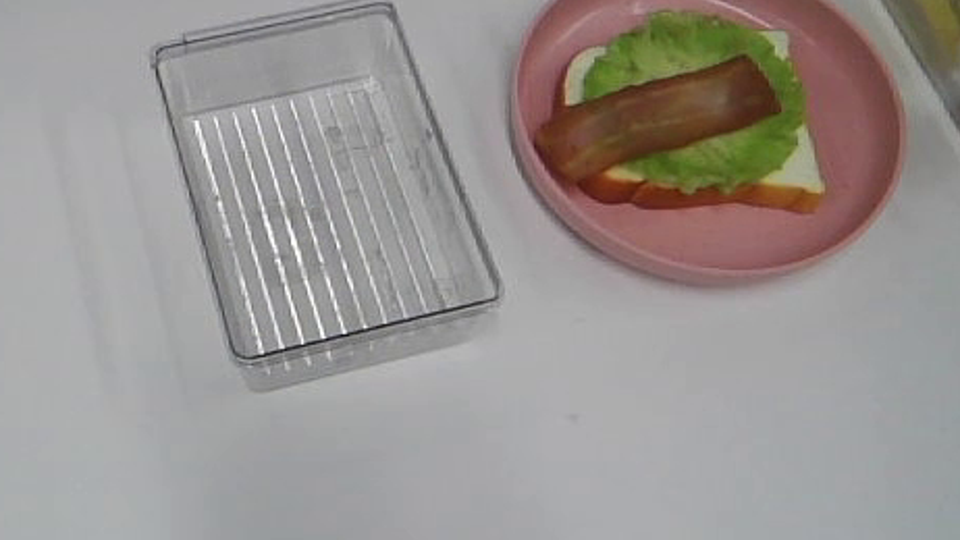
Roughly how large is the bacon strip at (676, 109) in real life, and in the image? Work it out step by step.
Real size ≈ 12.6 cm
Edge pixels: (541, 154), (766, 80)
Apparent size = sqrt((766 - 541)^2 + (154 - 80)^2) = 237 px
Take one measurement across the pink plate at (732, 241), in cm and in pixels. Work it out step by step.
Real size ≈ 20.5 cm
Edge pixels: (520, 58), (895, 183)
Apparent size = sqrt((895 - 520)^2 + (183 - 58)^2) = 395 px
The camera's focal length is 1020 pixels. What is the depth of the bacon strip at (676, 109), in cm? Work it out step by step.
Depth = focal length * real size / apparent size = 1020 * 12.6 / 237 = 54.2 cm
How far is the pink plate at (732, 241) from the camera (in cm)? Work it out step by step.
Depth = focal length * real size / apparent size = 1020 * 20.5 / 395 = 52.9 cm
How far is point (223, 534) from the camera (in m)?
0.482
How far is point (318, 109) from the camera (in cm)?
57.8
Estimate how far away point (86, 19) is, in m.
0.598
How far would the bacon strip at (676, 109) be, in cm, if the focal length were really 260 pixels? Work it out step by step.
Depth = focal length * real size / apparent size = 260 * 12.6 / 237 = 13.8 cm
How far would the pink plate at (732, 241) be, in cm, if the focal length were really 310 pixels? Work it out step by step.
Depth = focal length * real size / apparent size = 310 * 20.5 / 395 = 16.1 cm
